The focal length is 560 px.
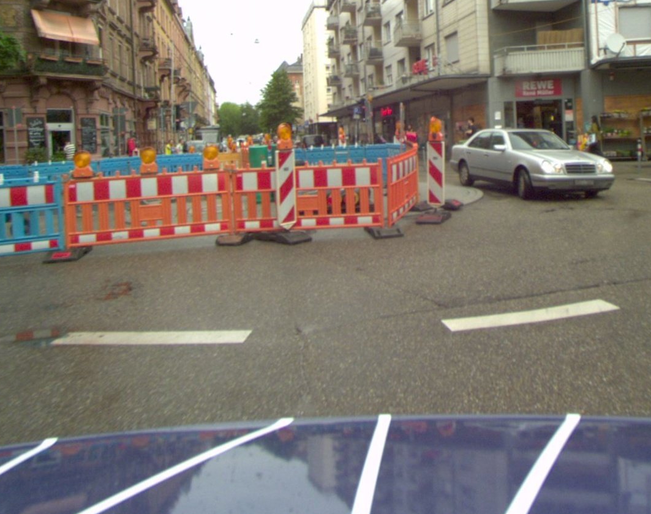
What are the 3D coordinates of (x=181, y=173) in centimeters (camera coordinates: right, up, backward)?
(-550, 338, -2255)

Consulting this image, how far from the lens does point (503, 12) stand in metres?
20.5

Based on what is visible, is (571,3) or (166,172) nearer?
(571,3)

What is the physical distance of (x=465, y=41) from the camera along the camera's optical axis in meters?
21.8

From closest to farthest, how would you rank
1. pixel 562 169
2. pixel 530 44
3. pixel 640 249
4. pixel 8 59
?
pixel 640 249
pixel 562 169
pixel 8 59
pixel 530 44

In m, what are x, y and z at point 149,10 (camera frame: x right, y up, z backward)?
(-12.30, 17.41, -38.41)

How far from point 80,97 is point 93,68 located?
147cm

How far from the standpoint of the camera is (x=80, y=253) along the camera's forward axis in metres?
7.90

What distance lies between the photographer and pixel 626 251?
6984 mm

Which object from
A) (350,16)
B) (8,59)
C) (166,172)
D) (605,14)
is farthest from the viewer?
(350,16)

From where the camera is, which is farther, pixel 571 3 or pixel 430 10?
pixel 430 10

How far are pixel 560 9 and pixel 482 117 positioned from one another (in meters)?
5.33

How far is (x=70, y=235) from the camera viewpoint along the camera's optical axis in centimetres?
1082

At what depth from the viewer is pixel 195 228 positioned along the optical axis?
33.4 ft

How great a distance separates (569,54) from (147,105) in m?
28.6

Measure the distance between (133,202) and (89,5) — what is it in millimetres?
20912

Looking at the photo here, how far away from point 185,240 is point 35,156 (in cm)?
1935

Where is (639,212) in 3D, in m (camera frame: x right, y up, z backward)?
(5.70, 0.75, -9.55)

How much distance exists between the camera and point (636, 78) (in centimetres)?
1852

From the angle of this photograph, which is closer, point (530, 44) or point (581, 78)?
point (581, 78)

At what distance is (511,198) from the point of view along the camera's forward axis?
1223 centimetres

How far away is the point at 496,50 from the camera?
818 inches

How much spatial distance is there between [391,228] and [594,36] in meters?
15.6
